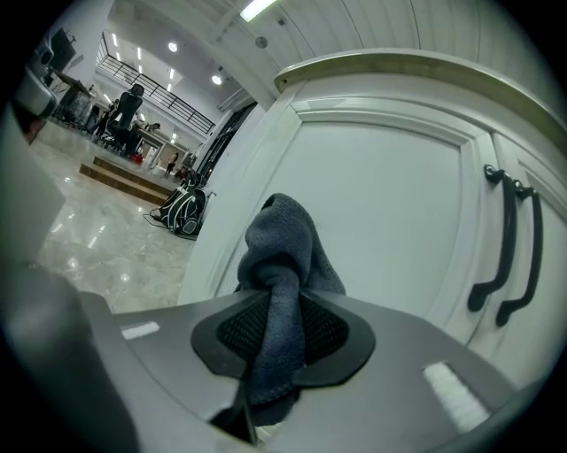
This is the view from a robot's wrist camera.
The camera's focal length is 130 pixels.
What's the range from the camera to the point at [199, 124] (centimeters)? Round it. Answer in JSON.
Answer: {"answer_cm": 413}
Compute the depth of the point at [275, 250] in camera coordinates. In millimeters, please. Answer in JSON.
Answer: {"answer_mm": 99}
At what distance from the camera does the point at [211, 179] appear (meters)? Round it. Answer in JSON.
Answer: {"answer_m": 2.94}
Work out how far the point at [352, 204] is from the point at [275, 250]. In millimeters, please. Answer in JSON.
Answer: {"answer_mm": 71}
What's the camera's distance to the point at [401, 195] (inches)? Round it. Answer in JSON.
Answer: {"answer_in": 3}
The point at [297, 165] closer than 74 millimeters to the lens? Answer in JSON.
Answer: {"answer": false}
